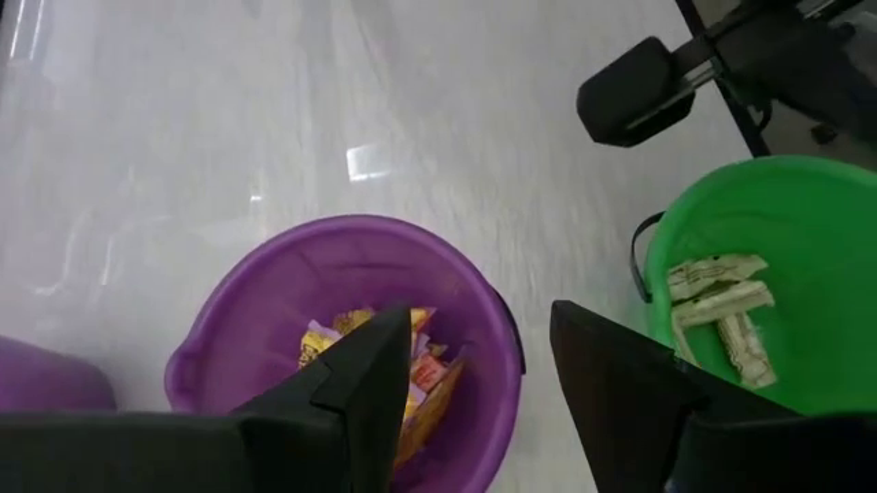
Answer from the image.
What is the lateral distance, with direction, from the gripper tips to the wider purple bucket at pixel column 348, row 262? Reply in plain English.
The lateral move that lines the hand up with the wider purple bucket at pixel column 348, row 262 is 6.7 cm to the left.
Would lining up on the green bucket at pixel column 784, row 207 mean heading right? (yes/no)
yes
How far must the jaws travel forward to reach the level of the green bucket at pixel column 784, row 207? Reply in plain English.
The along-axis distance from the fingertips to the green bucket at pixel column 784, row 207 works out to 15.6 cm.
if the hand moves 20 cm straight ahead, does it still fall short of the wider purple bucket at pixel column 348, row 262
(yes/no)
no
